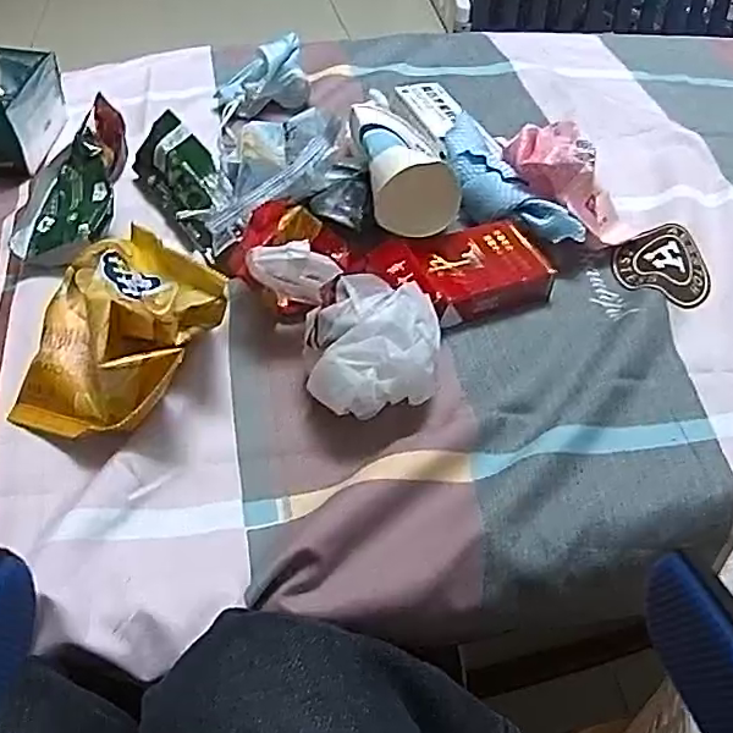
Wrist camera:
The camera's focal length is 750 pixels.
The width of the white plastic bag at (378, 339) is 0.065 meters.
